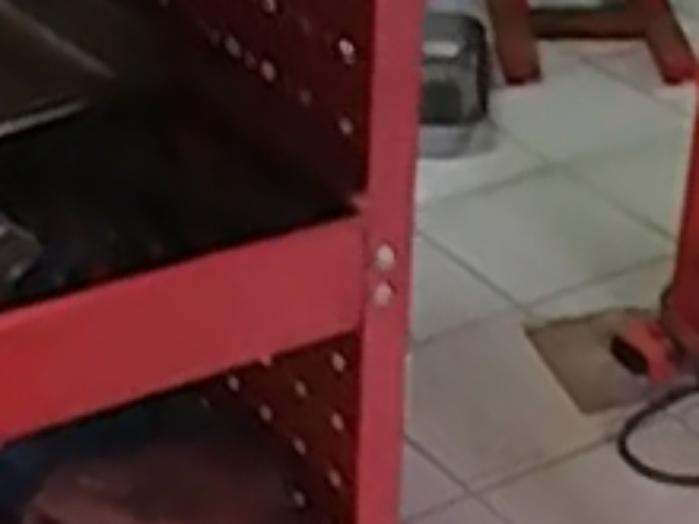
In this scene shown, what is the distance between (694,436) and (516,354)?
17.1cm

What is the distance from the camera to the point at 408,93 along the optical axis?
907mm

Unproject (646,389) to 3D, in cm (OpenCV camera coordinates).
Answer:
(24.3, 10.4, 150.3)

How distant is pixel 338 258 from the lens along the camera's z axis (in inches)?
35.14

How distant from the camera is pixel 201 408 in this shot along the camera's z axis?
1124mm

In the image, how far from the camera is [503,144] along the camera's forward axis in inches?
75.99

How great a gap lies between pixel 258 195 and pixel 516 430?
413 millimetres

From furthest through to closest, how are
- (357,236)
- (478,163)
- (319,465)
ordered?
1. (478,163)
2. (319,465)
3. (357,236)

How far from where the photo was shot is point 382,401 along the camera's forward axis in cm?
97.1

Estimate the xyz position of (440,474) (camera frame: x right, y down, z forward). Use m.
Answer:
(0.069, 0.162, 1.404)

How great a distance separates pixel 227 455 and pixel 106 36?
32.1 centimetres

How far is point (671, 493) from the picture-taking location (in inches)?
55.53

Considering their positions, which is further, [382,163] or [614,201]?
[614,201]

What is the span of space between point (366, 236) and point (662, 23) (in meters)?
1.37

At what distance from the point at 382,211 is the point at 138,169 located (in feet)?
0.64

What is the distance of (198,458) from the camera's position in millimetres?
1100

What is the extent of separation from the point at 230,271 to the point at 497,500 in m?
0.58

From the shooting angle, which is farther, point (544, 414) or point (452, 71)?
point (452, 71)

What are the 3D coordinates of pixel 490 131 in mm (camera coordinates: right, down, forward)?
(149, -137, 1950)

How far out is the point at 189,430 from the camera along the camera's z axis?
1114 mm

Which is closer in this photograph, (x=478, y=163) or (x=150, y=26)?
(x=150, y=26)

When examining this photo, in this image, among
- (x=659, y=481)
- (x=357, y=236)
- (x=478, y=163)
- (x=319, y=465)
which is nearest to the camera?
(x=357, y=236)

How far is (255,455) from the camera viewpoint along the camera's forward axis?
109.9 centimetres
